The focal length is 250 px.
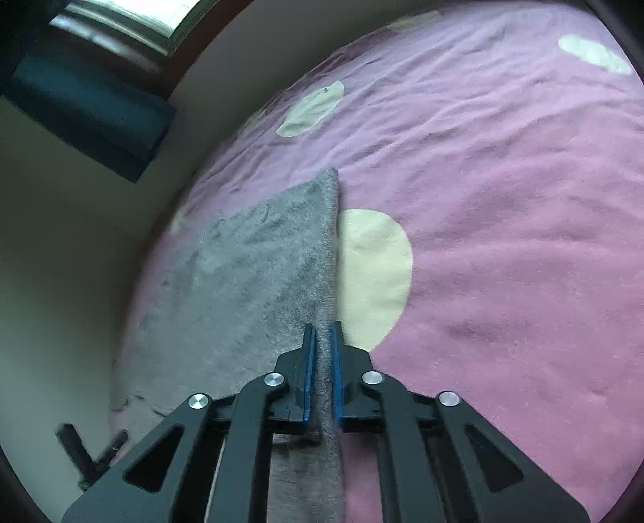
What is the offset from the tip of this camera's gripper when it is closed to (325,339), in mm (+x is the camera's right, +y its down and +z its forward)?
(-1, -3, -6)

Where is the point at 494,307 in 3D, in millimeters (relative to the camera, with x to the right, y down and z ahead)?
(68, 14, 84)

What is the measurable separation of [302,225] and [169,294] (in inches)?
11.15

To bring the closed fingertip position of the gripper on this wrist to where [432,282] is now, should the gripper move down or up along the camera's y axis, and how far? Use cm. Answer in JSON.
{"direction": "up", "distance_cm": 3.2}

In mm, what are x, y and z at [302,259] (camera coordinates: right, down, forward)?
(-14, -8, 155)

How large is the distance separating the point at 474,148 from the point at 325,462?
0.606 ft

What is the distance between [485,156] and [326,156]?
0.453 ft

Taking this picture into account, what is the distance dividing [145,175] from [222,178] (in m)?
0.548

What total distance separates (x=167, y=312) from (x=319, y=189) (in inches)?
11.49

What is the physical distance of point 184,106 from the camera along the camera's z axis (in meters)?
0.470

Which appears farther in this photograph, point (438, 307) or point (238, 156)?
point (238, 156)

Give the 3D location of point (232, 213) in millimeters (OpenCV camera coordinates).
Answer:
(-113, -72, 284)

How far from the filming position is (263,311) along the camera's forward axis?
0.163 m

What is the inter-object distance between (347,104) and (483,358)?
0.856 feet

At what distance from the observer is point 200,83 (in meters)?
0.426

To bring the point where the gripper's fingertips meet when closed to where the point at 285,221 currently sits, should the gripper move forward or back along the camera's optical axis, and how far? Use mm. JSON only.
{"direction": "forward", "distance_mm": 59}

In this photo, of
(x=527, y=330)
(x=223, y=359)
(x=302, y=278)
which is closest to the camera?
(x=527, y=330)

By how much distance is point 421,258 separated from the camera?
114 mm

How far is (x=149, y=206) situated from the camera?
2.528ft

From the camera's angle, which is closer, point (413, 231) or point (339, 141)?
point (413, 231)

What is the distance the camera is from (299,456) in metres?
0.100

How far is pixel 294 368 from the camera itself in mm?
93

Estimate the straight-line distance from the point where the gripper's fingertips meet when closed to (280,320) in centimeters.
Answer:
3.5

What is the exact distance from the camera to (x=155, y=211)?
0.795 metres

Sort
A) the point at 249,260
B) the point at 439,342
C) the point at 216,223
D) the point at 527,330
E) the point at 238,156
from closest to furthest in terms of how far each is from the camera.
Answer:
the point at 527,330 < the point at 439,342 < the point at 249,260 < the point at 216,223 < the point at 238,156

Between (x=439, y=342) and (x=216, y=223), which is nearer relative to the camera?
(x=439, y=342)

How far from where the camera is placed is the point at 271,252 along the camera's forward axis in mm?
183
